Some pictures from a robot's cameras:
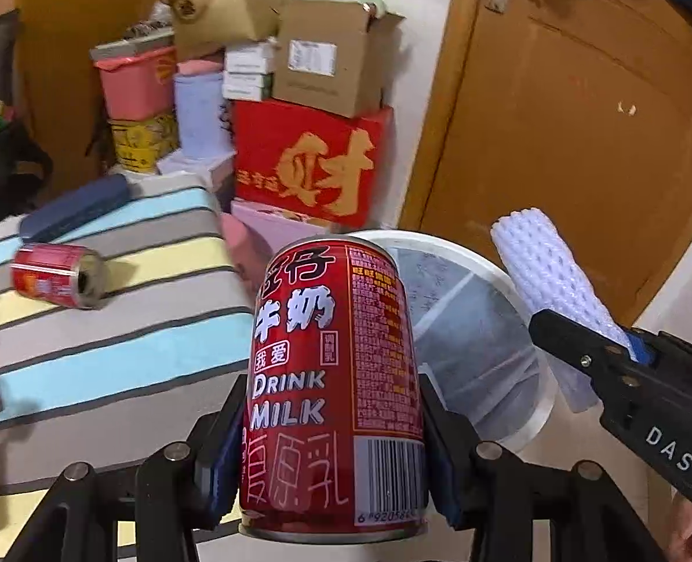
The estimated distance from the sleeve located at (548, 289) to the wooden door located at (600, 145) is 81 centimetres.
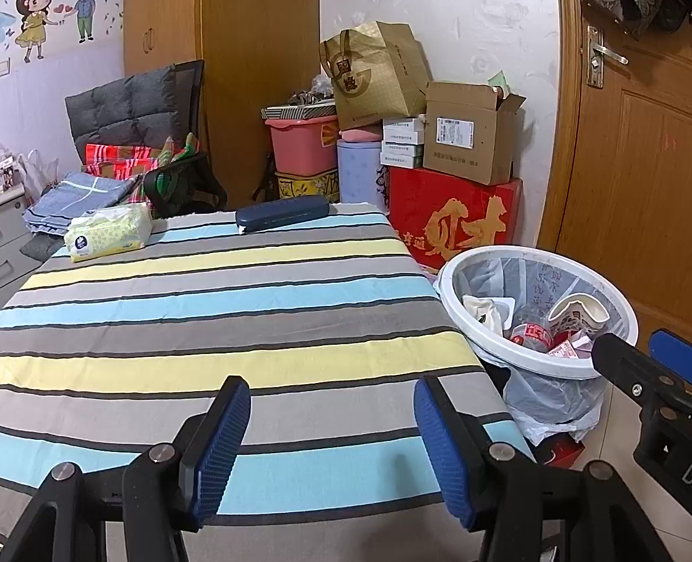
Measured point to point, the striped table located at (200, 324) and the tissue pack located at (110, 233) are 26 centimetres apart.
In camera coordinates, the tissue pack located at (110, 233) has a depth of 43 centimetres.
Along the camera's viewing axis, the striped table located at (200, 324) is 31 centimetres out.
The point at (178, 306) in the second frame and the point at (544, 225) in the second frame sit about 98 centimetres from each other.
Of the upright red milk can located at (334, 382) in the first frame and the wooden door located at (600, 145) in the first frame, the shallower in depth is the upright red milk can.
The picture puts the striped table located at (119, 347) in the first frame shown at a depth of 21 centimetres.
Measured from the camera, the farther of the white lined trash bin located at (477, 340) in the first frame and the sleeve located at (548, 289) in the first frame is the white lined trash bin.
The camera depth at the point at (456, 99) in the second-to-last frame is 75 centimetres.
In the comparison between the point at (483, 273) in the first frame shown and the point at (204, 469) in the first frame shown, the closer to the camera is the point at (204, 469) in the first frame shown.
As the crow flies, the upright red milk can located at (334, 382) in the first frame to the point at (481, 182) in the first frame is 90 centimetres.
